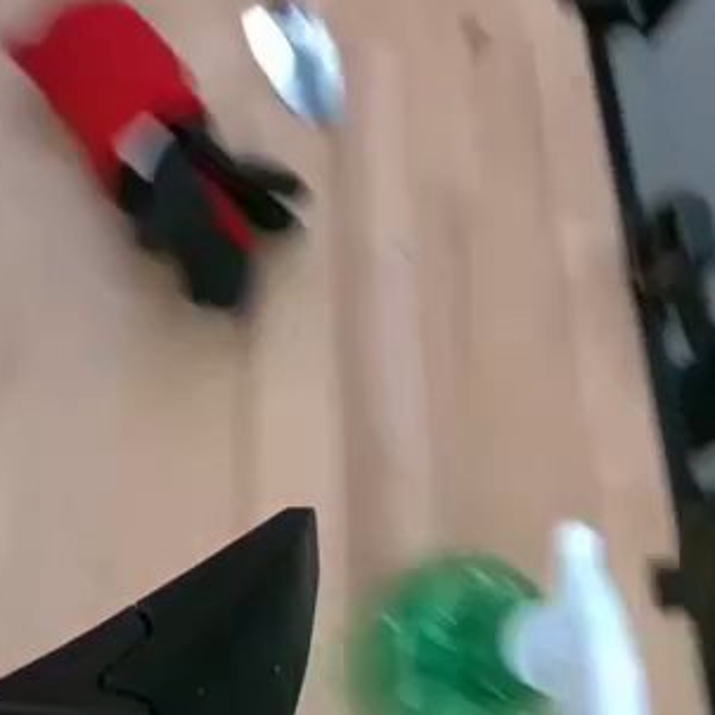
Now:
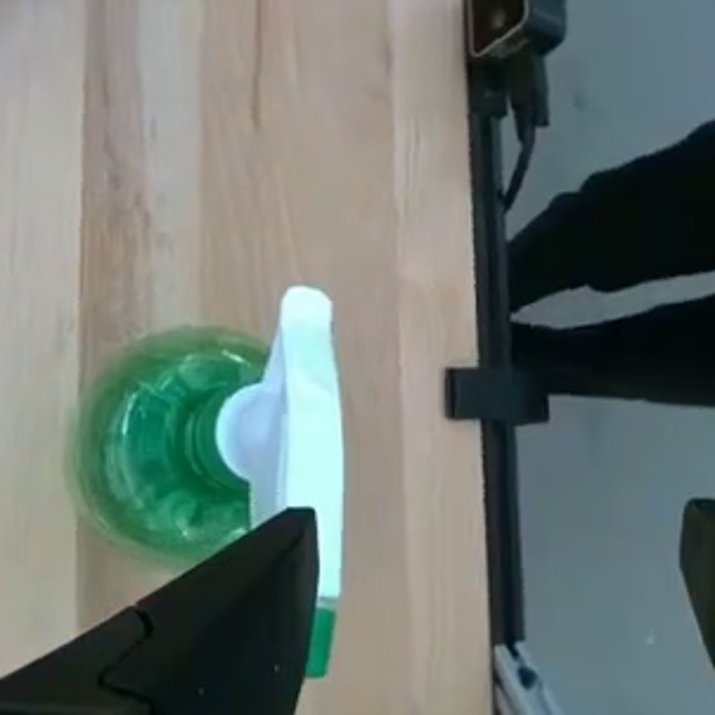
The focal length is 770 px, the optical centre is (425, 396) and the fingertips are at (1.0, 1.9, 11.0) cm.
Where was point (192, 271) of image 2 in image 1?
[427, 497]
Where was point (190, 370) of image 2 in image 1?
[454, 591]
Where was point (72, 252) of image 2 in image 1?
[335, 497]
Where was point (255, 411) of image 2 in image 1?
[548, 633]
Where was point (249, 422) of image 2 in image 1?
[544, 643]
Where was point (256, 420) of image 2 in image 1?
[551, 641]
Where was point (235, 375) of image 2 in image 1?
[494, 592]
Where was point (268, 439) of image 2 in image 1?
[569, 660]
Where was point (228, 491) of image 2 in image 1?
[505, 697]
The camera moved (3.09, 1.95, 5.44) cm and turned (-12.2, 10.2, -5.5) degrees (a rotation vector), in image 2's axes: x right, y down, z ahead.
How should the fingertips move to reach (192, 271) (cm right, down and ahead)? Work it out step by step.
Match in image 1: (427, 497)
Lens distortion: small
Without the rotation = (427, 497) rotated by (12.2, -10.2, 5.5) degrees = (287, 325)
Parallax in x = 287 - 192 = 95 px
Pixels from centre = 287 - 425 = -138 px
Depth = (focal length * move right - pixels from centre * move ahead) / parallax = (770 * 3.09 - (-138) * 5.44) / 95 = (2379.3 - (-750.72)) / 95 = 3130.02 / 95 = 32.9 cm
Right of the camera = (x - centre x) * depth / focal length = (192 - 425) * 32.9 / 770 = -10.0 cm
Down from the camera = (y - centre y) * depth / focal length = (271 - 396) * 32.9 / 770 = -5.3 cm
Offset = (right, down, depth) - fingertips = (-10.0, -5.3, 32.9) - (1.0, 1.9, 11.0) = (-11.0, -7.2, 21.9) cm
Is that point where the fingertips would close? no
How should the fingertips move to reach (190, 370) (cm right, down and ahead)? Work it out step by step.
Match in image 1: (454, 591)
Lens distortion: small
Without the rotation = (454, 591) rotated by (12.2, -10.2, 5.5) degrees = (306, 419)
Parallax in x = 306 - 190 = 116 px
Pixels from centre = 306 - 425 = -119 px
Depth = (focal length * move right - pixels from centre * move ahead) / parallax = (770 * 3.09 - (-119) * 5.44) / 116 = (2379.3 - (-647.36)) / 116 = 3026.66 / 116 = 26.1 cm
Right of the camera = (x - centre x) * depth / focal length = (190 - 425) * 26.1 / 770 = -8.0 cm
Down from the camera = (y - centre y) * depth / focal length = (370 - 396) * 26.1 / 770 = -0.9 cm
Offset = (right, down, depth) - fingertips = (-8.0, -0.9, 26.1) - (1.0, 1.9, 11.0) = (-9.0, -2.8, 15.1) cm
Is that point where the fingertips would close? no
